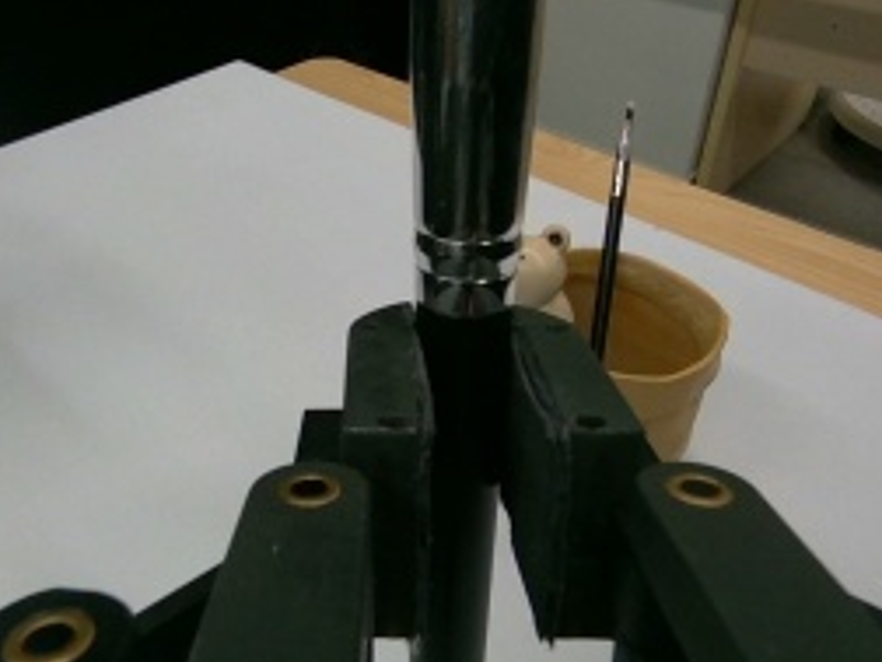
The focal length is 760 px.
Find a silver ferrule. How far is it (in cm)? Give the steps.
Pixel: (456, 253)
Edge pixels: (413, 107), (532, 111)
Size in pixels = sqrt((532 - 413)^2 + (111 - 107)^2) = 119 px
Actual size ≈ 1.1 cm
Depth = focal length * actual size / size in pixels = 760 * 1.1 / 119 = 7.0 cm
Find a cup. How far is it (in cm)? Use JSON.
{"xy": [666, 316], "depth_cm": 28.8}
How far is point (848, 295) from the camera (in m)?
0.423
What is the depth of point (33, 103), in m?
1.126
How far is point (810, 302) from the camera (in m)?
0.388
